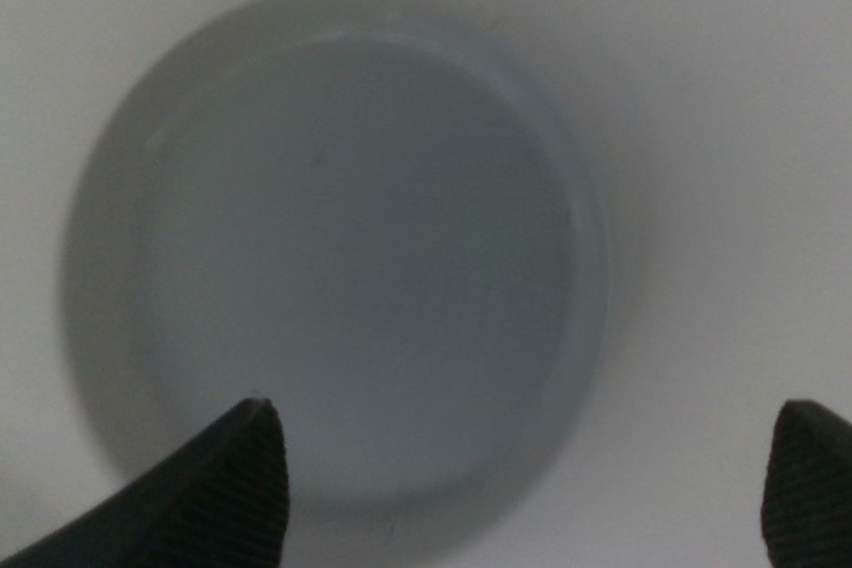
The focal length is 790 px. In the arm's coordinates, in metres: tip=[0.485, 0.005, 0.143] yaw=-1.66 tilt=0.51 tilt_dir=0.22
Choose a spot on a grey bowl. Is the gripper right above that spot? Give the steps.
Grey bowl: pixel (343, 252)
Going straight down, the gripper lands at: (574, 412)
Gap right in the image: about -0.078 m
Gap up in the image: about 0.053 m
Image right, in the arm's axes = (cos(yaw), sin(yaw)) = (cos(-1.66), sin(-1.66)) = (-0.089, -0.996)
Image up, in the arm's axes = (-sin(yaw), cos(yaw)) = (0.996, -0.089)
Move = gap right * image right + gap up * image up = -0.078 * (-0.089, -0.996) + 0.053 * (0.996, -0.089) = (0.060, 0.073) m
Target = tip + move = (0.485, 0.005) + (0.060, 0.073) = (0.545, 0.078) m
Distance to move = sqrt(0.060^2 + 0.073^2) = 0.094 m
Lined up (within 0.02 m)? 0.094 >= 0.02, so no
